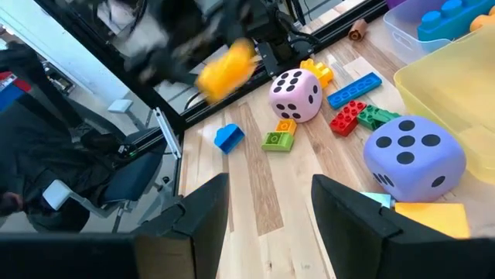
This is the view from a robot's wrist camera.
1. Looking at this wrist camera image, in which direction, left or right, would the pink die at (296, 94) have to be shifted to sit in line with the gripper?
Left.
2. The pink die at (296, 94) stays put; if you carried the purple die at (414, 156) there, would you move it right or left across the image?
Left.
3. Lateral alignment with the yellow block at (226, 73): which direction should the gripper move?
Left.
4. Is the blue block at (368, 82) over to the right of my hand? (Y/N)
Y.
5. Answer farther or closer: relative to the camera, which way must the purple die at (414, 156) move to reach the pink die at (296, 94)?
Farther.
